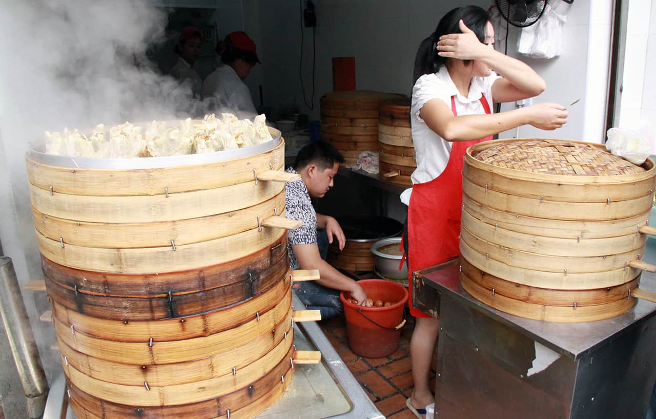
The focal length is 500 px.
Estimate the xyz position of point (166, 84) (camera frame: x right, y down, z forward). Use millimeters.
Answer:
(-1222, -948, 3789)

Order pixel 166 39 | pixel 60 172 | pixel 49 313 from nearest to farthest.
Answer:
pixel 60 172 → pixel 49 313 → pixel 166 39

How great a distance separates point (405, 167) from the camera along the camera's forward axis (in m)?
4.10

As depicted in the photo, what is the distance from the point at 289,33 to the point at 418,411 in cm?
609

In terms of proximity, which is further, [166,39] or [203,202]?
[166,39]

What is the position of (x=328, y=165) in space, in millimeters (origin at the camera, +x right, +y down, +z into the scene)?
(2, -308, 3535)

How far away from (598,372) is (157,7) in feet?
19.2

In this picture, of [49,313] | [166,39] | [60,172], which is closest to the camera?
[60,172]

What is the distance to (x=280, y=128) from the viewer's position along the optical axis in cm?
634

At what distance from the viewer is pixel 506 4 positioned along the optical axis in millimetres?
3494

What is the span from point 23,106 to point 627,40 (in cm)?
347

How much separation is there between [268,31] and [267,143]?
703 centimetres

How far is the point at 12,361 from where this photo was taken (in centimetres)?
219

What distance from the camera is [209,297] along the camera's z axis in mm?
1573

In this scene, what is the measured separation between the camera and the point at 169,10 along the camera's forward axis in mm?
7617

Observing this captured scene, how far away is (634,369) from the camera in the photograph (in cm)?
218

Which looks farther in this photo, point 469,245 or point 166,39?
point 166,39

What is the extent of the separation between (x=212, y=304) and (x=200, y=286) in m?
0.08

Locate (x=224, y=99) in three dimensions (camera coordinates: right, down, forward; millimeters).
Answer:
(-1037, -1106, 5020)

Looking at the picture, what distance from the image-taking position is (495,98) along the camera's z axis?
9.31 feet

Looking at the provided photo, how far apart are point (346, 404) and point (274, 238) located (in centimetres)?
68

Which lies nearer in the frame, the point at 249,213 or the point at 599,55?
the point at 249,213

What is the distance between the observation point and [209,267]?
1548mm
